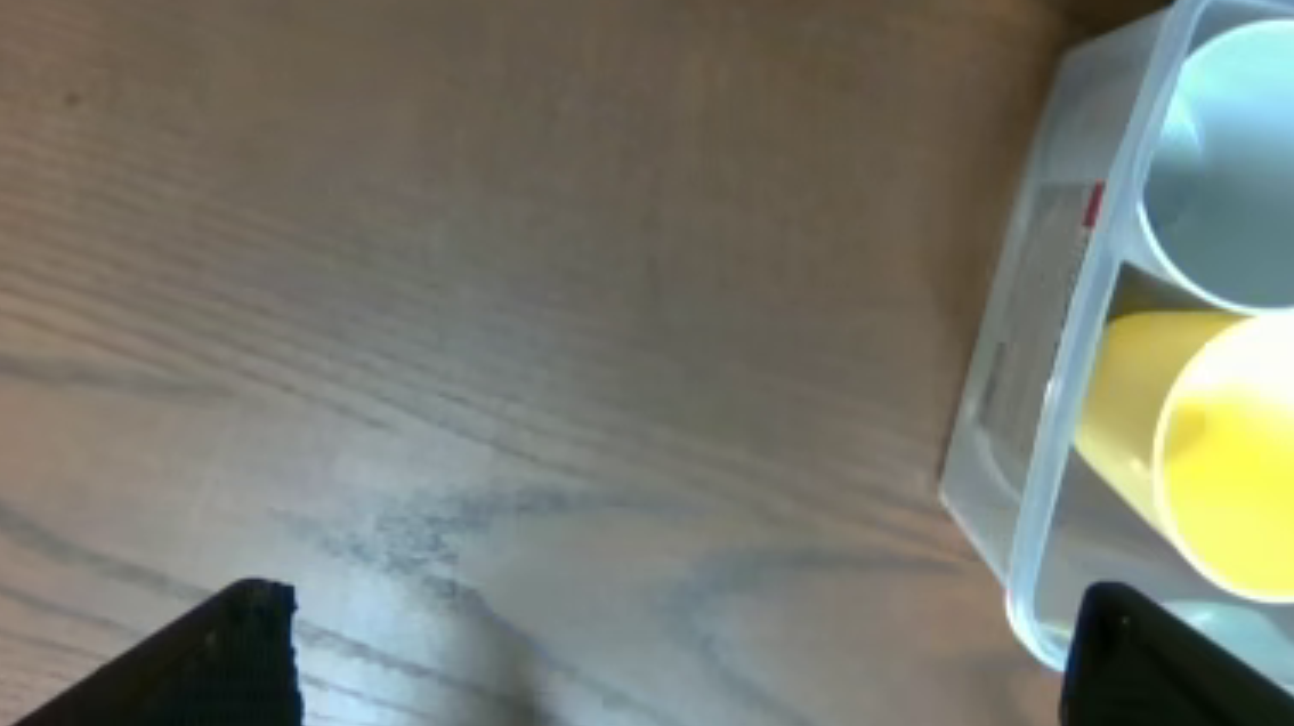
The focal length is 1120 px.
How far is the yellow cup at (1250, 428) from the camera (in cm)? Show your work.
Real size ≈ 7.4 cm
Endpoints: (1244, 597), (1254, 319)
Apparent size = √((1254 - 1244)² + (597 - 319)²) = 278 px
Depth = focal length × real size / apparent size = 1120 × 7.4 / 278 = 29.8 cm
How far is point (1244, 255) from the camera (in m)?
0.317
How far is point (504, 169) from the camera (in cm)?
35.8
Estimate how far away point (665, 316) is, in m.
0.365
